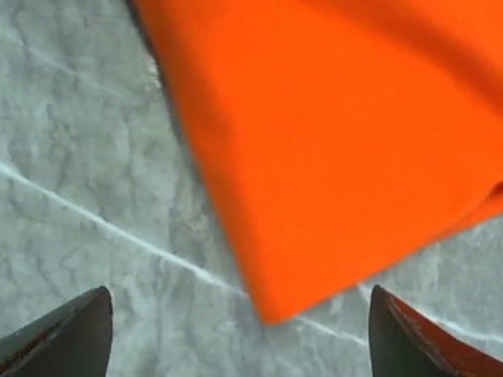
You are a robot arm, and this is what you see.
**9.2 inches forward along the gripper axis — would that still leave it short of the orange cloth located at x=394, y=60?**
no

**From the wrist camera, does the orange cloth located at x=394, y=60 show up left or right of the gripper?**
Right.

